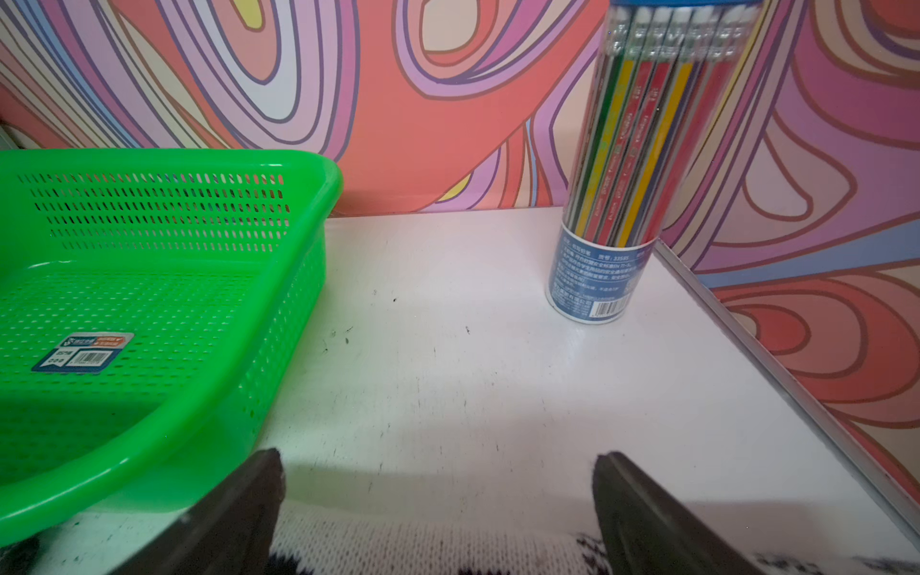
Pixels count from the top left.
### Checking alignment with the small label @ (84,352): does the arm go left or right? Use a full sentence.
To center on the small label @ (84,352), the arm must translate left.

### How far apart are the fingertips and the green basket @ (170,246)? Use a full sentence.
The separation between the fingertips and the green basket @ (170,246) measures 0.365 m.

### What distance along the pointing axis separates the jaws from the small label @ (84,352)? Use a full sentence.
Along the gripper's pointing direction, the small label @ (84,352) lies ahead of the fingertips by 0.135 m.

